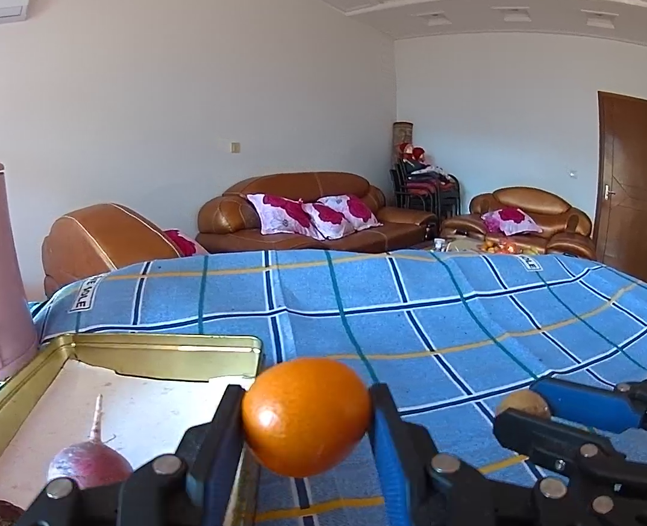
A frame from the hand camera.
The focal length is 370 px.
Question: what is distance of the red radish at (88, 465) to the camera
Answer: 13.4 cm.

Question: The spot at pixel (461, 159) and the gold tin at (173, 343): which is further from the camera?
Answer: The spot at pixel (461, 159).

Question: Tell me how far into the scene the spot at pixel (315, 170) sits, measured from the camera.
Answer: 356.2 cm.

